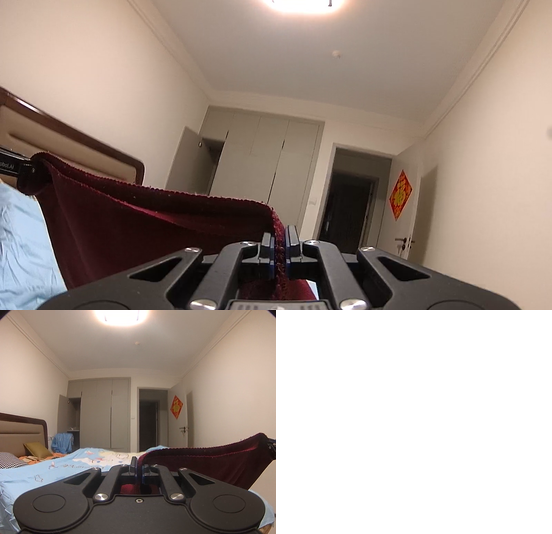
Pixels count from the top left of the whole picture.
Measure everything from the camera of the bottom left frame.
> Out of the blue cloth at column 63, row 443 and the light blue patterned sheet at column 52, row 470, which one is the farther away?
the blue cloth
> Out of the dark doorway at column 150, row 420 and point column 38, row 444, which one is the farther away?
the dark doorway at column 150, row 420
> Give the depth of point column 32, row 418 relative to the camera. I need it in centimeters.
159.6 cm
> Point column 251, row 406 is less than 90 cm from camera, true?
no
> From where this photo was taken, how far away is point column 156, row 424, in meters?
4.871 m
